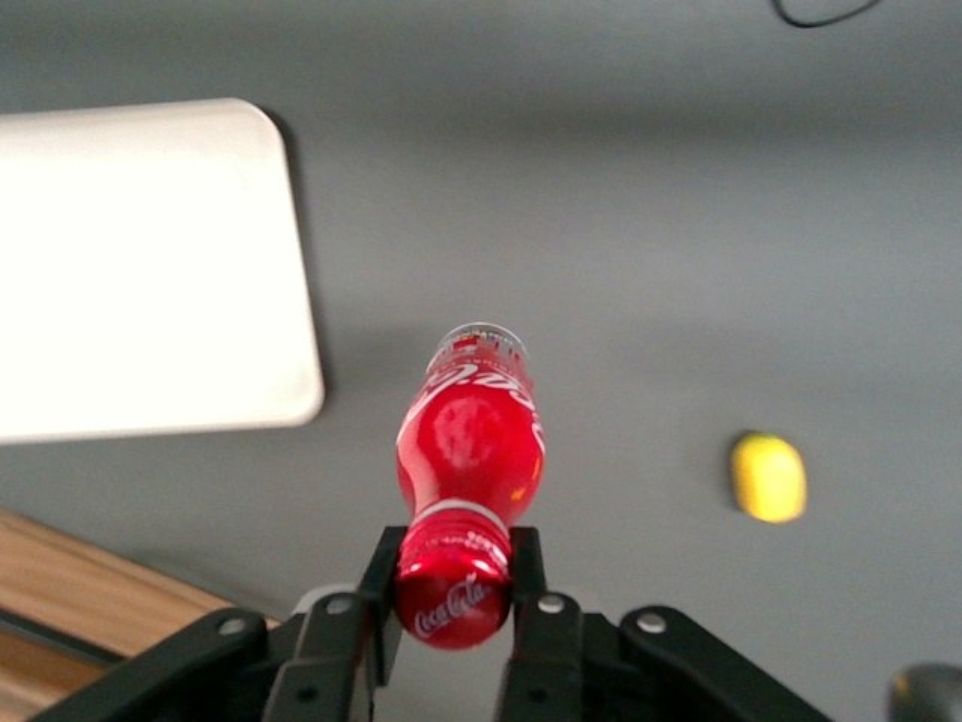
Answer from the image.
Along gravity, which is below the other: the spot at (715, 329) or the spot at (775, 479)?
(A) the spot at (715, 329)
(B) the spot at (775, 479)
A
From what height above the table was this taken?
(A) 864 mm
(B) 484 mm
B
